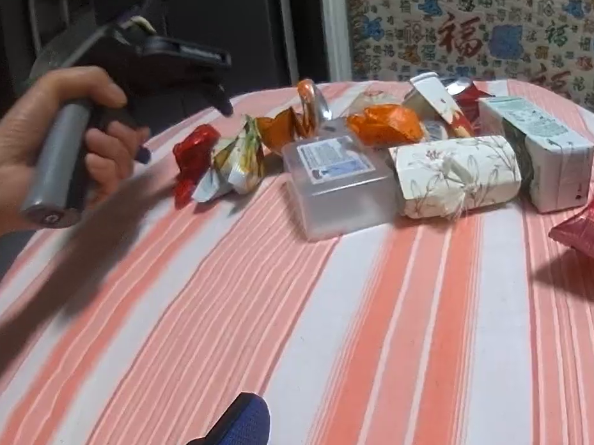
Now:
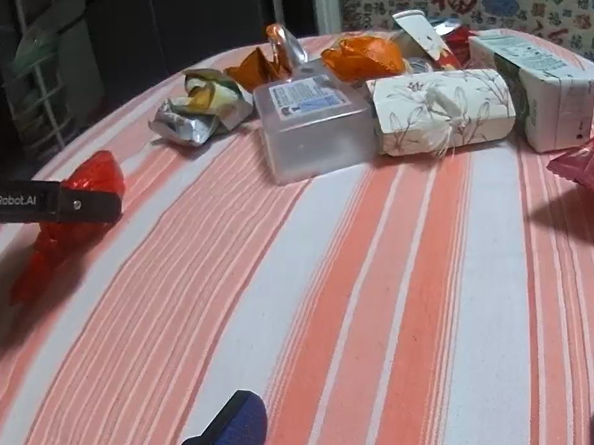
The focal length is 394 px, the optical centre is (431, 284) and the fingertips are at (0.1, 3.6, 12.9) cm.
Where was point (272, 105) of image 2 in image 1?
[301, 165]
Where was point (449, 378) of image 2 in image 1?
[466, 417]
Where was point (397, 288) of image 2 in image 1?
[421, 341]
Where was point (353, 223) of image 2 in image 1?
[380, 282]
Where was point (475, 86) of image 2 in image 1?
[485, 154]
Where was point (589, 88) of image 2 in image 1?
[588, 154]
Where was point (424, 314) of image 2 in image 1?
[445, 364]
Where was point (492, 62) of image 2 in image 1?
[500, 127]
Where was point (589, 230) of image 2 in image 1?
[585, 288]
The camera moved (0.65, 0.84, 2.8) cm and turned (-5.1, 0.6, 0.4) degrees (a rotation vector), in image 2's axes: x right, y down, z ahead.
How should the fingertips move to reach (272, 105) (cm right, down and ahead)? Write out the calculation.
In image 1: (301, 165)
Lens distortion: too large to triangulate
Estimated depth ≈ 19.8 cm
Right of the camera ≈ -9.3 cm
Down from the camera ≈ -10.4 cm
From the fingertips = (right, down, depth) - fingertips = (-9.3, -10.4, 19.8) - (0.1, 3.6, 12.9) = (-9.4, -14.0, 6.9) cm
Would the fingertips close on that exact spot? no
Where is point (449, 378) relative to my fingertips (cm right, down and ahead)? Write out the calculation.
In image 1: (466, 417)
Lens distortion: too large to triangulate
Estimated depth ≈ 11.9 cm
Right of the camera = (x - centre x) · depth / focal length = (449 - 431) · 11.9 / 394 = 0.5 cm
Down from the camera = (y - centre y) · depth / focal length = (378 - 284) · 11.9 / 394 = 2.8 cm
From the fingertips = (right, down, depth) - fingertips = (0.5, 2.8, 11.9) - (0.1, 3.6, 12.9) = (0.4, -0.8, -1.0) cm
Would the fingertips close on that exact spot? yes
